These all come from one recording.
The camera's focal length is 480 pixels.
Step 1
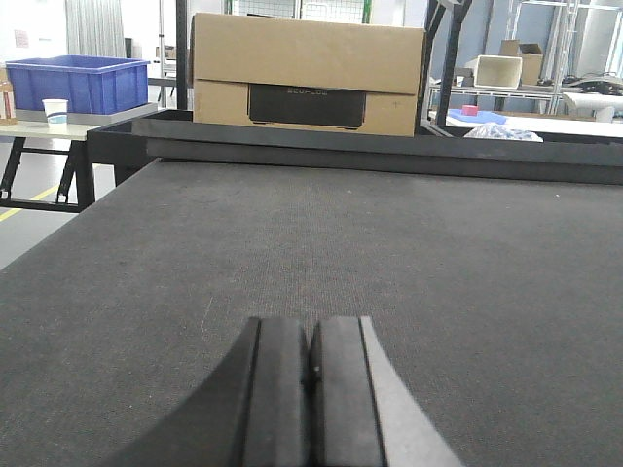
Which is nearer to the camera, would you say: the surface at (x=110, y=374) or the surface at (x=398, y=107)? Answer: the surface at (x=110, y=374)
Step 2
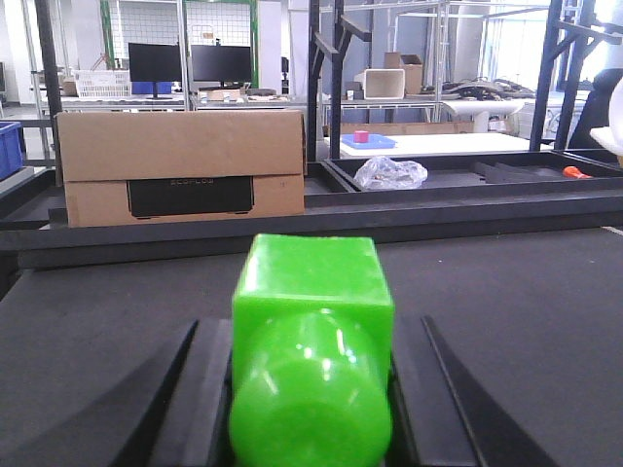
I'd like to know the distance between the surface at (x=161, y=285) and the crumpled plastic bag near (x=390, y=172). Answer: approximately 107.9 centimetres
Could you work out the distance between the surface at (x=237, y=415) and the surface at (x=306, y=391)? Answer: approximately 1.3 centimetres
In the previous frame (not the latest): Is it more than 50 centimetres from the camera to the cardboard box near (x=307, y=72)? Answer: yes
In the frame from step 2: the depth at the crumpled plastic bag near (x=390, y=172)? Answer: approximately 171.6 centimetres
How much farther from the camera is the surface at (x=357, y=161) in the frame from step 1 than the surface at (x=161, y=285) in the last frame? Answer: 13.6 centimetres
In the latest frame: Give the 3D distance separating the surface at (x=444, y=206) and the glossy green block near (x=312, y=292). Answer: approximately 98.4 centimetres
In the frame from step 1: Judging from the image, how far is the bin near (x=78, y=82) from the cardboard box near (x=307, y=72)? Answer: approximately 83.5 centimetres
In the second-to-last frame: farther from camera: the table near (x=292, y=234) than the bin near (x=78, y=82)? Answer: no
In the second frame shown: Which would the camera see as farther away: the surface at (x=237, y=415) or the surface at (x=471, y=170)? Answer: the surface at (x=471, y=170)
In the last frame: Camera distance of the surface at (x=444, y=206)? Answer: approximately 102.6 centimetres
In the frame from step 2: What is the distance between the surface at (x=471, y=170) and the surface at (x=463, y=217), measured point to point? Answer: approximately 104.5 centimetres
